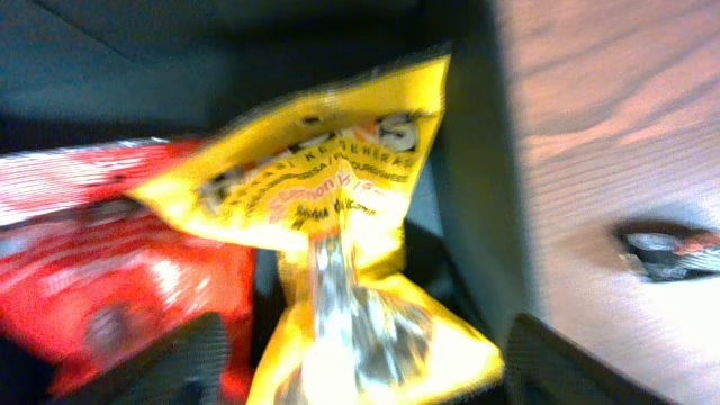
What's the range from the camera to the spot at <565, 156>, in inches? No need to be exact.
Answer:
About 8 in.
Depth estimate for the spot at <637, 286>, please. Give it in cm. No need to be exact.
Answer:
About 22 cm.
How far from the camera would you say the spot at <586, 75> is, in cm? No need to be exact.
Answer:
About 20 cm.
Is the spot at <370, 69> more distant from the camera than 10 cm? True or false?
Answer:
True.
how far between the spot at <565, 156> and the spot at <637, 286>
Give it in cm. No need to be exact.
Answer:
About 10 cm.
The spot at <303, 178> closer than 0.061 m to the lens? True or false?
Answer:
False.
